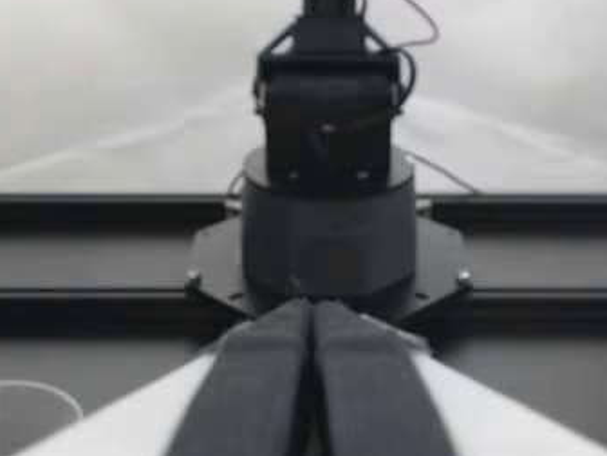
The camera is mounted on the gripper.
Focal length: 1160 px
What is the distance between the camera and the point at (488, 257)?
34.2 in.
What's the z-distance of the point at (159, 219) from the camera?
36.5 in.
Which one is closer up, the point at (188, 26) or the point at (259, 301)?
The point at (259, 301).
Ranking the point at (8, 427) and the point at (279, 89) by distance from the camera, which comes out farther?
The point at (279, 89).
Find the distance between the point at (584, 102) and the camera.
37.9 in.
